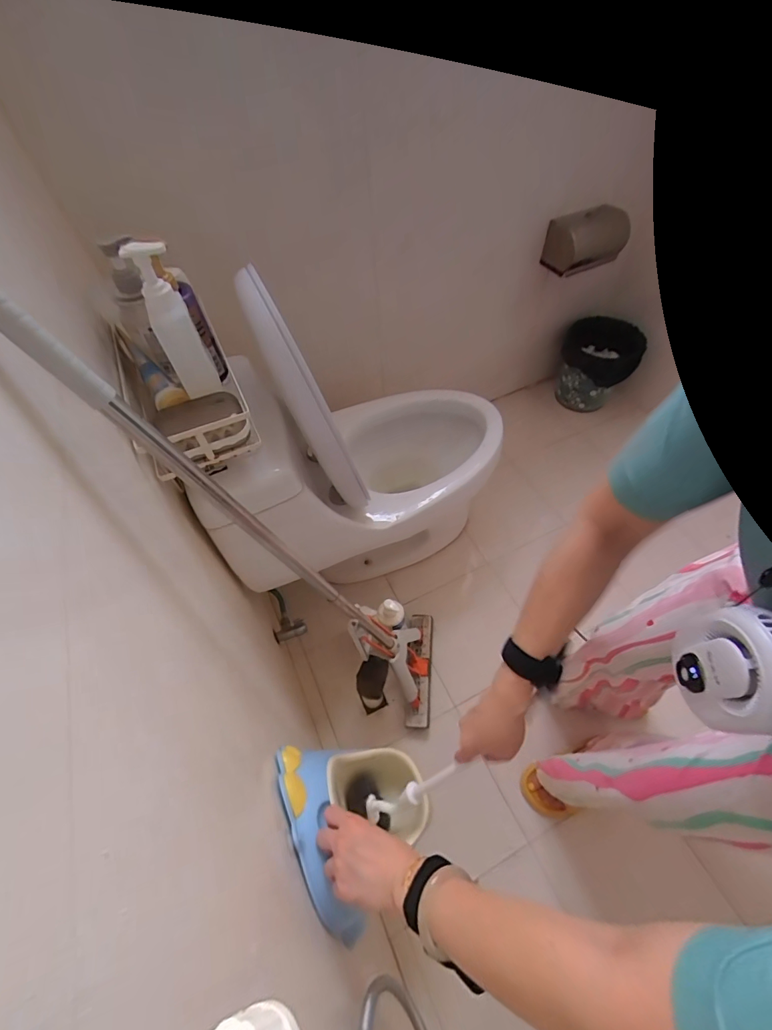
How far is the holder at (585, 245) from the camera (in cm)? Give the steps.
Edges: (540, 256), (631, 227)
Physical size: about 28.4 cm
Size in pixels = sqrt((631 - 540)^2 + (256 - 227)^2) = 96 px
Focal length: about 400 px
Distance from the camera = focal length * physical size / size in pixels = 400 * 28.4 / 96 = 118.3 cm
